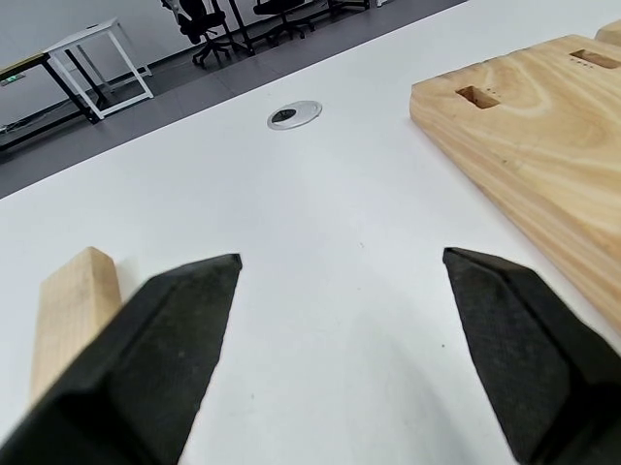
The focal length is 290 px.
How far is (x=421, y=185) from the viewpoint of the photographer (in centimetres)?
21.3

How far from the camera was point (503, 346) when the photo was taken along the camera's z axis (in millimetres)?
66

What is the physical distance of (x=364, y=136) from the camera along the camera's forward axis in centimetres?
27.5

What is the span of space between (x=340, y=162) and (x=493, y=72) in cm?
13.9

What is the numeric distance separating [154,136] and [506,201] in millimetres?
407

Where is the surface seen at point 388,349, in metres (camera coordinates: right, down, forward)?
(0.032, 0.049, 0.141)

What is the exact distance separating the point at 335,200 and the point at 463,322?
15.3 centimetres

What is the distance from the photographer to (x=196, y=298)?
73mm

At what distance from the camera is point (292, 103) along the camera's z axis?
0.355 metres

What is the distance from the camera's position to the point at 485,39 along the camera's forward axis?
35.7cm

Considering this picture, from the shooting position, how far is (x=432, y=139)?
0.235 m

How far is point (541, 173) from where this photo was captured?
0.150 m

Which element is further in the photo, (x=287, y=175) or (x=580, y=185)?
(x=287, y=175)

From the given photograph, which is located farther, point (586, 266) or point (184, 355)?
point (586, 266)

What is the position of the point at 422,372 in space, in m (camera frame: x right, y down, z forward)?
(0.045, 0.056, 0.131)

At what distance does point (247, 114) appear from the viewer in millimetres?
364

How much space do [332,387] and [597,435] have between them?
4.13 inches

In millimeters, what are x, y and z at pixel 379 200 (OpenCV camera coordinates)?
(43, -34, 212)

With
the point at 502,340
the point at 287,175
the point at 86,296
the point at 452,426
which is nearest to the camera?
the point at 502,340

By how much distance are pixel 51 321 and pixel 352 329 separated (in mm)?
182

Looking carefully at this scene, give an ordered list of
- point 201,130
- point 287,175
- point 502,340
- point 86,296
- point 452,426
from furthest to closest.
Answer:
point 201,130
point 287,175
point 86,296
point 452,426
point 502,340

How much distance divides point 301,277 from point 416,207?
9.1 cm

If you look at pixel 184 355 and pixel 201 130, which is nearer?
pixel 184 355
